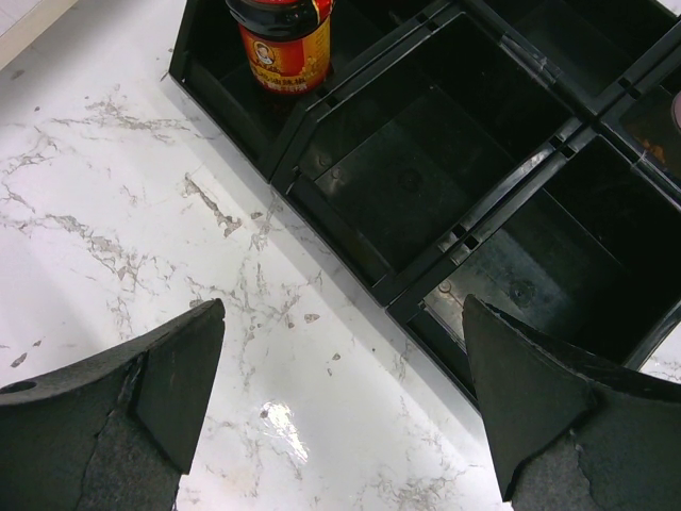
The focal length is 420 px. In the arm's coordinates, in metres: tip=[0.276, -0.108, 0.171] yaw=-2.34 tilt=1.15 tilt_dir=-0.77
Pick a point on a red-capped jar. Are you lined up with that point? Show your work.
Red-capped jar: at (284, 32)
Where the gripper would land, going straight down: (344, 342)
Gap right in the image ≈ -0.033 m
Gap up in the image ≈ 0.165 m
Image right, in the arm's axes = (cos(yaw), sin(yaw)) = (cos(-2.34), sin(-2.34)) = (-0.696, -0.718)
Image up, in the arm's axes = (-sin(yaw), cos(yaw)) = (0.718, -0.696)
Move = gap right * image right + gap up * image up = -0.033 * (-0.696, -0.718) + 0.165 * (0.718, -0.696) = (0.141, -0.091) m
Goal = tip + move = (0.276, -0.108) + (0.141, -0.091) = (0.417, -0.199) m
Length of the move = sqrt(0.141^2 + (-0.091)^2) = 0.168 m
Lined up (within 0.02 m)? 0.168 >= 0.02, so no
